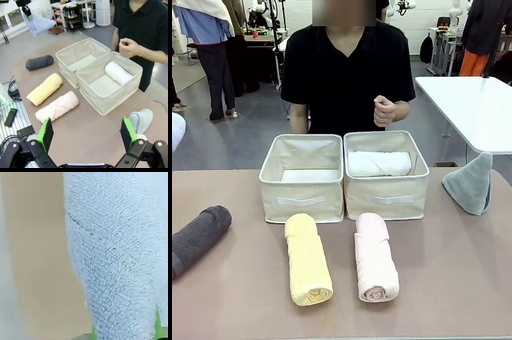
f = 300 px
Along the camera's viewing axis, the blue towel at column 120, row 220 is 13 centimeters out.
Of the spot at column 102, row 180 and the spot at column 51, row 217, nearest the camera position is the spot at column 102, row 180.
The distance from the camera to the spot at column 102, row 300 is 12 centimeters.
From the viewpoint of this photo, the spot at column 22, row 208 is 50 centimeters away.
